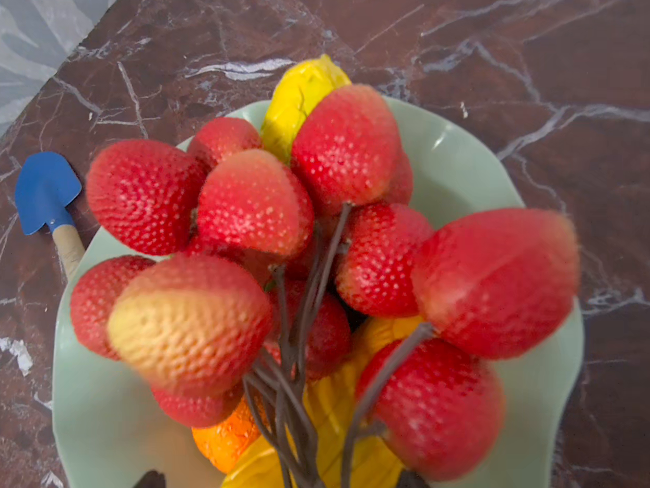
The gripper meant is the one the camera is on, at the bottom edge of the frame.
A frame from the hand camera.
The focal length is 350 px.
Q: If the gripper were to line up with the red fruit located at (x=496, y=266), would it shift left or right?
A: right
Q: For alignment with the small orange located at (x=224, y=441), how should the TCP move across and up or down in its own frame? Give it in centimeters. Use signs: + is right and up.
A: -2.2, -4.5
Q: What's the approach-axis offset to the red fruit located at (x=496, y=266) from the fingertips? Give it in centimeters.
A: 1.6
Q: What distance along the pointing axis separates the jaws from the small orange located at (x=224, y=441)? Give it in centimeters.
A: 5.3
